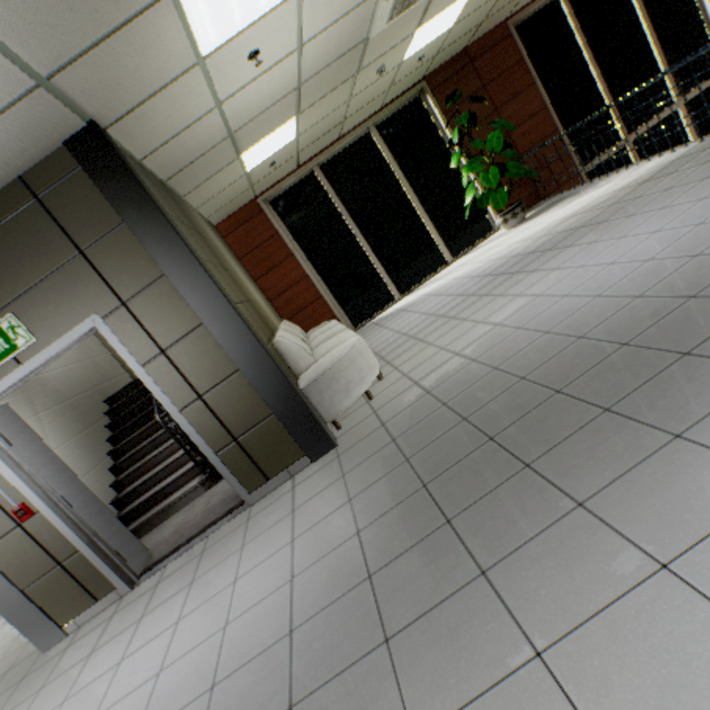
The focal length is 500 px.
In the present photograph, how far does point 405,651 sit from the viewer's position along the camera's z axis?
187cm

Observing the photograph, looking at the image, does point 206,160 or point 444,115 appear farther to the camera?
point 444,115

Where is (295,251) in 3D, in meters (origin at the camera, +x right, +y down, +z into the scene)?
(-1.19, -2.02, 10.57)

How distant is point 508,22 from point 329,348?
8.50 meters

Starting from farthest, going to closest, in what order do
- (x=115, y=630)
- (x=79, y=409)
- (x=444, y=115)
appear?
(x=444, y=115) → (x=79, y=409) → (x=115, y=630)

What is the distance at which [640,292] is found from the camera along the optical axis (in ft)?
11.8

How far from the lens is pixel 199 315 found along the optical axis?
14.6ft

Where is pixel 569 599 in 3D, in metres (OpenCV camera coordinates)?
(0.75, 0.86, 1.63)

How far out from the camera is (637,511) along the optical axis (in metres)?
1.80

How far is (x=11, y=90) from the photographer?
333cm

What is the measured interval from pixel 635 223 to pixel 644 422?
146 inches

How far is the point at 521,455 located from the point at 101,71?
375 cm

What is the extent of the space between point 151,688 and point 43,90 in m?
3.80

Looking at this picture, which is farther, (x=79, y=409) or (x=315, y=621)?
(x=79, y=409)

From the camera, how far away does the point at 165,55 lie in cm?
407

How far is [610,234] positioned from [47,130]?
5.16 meters

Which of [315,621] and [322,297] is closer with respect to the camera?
[315,621]

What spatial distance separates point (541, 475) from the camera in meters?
2.36

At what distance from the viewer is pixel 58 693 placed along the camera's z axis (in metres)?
3.58

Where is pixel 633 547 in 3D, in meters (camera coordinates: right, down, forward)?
(0.99, 0.68, 1.66)

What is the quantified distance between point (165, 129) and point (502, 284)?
4086 mm

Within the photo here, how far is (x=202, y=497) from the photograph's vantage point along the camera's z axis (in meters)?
6.21

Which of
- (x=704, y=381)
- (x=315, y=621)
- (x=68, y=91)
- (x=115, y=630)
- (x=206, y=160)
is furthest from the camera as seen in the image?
(x=206, y=160)
